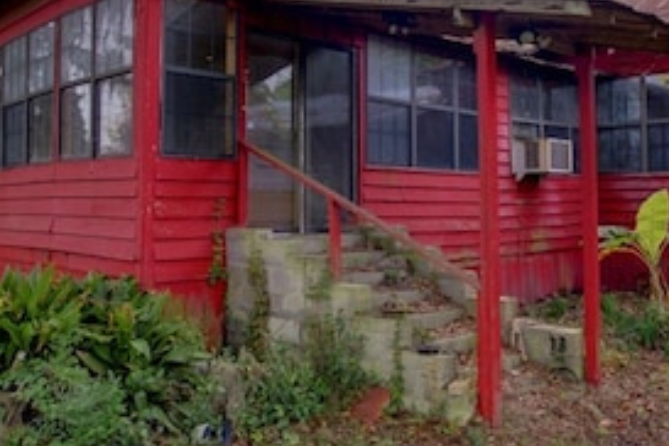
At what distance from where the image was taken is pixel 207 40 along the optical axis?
635 cm

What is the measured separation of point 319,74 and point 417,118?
164cm

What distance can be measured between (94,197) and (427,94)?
4.15 metres

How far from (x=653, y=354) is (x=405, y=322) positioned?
3.32m

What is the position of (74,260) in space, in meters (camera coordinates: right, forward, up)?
(-2.44, 6.98, -0.34)

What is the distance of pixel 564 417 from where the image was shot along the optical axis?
5315 millimetres

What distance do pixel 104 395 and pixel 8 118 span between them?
5.20m

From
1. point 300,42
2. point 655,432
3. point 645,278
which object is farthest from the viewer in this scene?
point 645,278

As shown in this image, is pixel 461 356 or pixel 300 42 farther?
pixel 300 42

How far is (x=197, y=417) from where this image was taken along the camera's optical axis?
4971mm

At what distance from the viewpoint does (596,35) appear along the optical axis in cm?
554

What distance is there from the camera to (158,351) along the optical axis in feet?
17.0

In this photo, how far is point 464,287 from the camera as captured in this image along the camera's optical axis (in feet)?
19.9

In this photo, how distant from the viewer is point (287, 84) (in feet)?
23.8

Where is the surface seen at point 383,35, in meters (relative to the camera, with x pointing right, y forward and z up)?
(0.56, 7.98, 2.13)

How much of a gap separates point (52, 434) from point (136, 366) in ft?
2.39

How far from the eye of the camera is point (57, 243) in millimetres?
7280

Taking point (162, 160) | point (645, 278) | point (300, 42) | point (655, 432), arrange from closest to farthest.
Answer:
point (655, 432) → point (162, 160) → point (300, 42) → point (645, 278)

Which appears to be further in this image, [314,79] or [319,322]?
[314,79]

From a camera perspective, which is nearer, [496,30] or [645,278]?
[496,30]

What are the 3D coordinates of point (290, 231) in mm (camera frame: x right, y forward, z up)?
(-427, 7229, -65)

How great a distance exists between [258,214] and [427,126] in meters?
2.75

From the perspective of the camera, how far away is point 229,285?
21.1 feet
